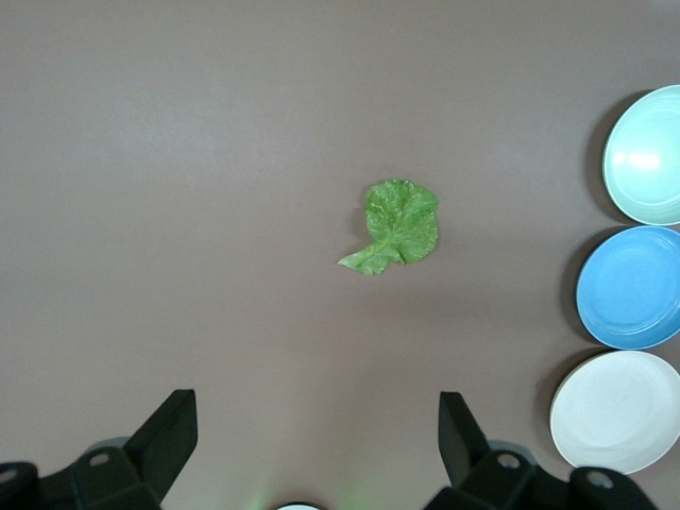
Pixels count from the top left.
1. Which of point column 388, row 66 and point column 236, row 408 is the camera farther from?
Point column 236, row 408
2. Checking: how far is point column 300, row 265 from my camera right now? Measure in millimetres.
634 mm
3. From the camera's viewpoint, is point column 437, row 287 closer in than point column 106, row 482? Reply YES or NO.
NO
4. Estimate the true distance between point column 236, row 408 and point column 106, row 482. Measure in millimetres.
625 mm
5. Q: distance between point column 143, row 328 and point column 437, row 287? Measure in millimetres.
466 mm
